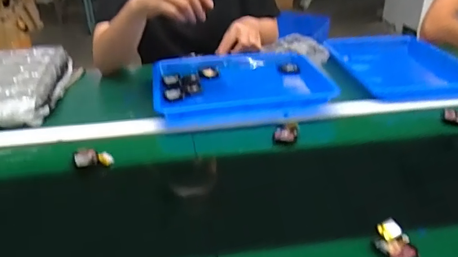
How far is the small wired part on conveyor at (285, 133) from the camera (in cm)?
72.9
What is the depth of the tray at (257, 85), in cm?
85.8
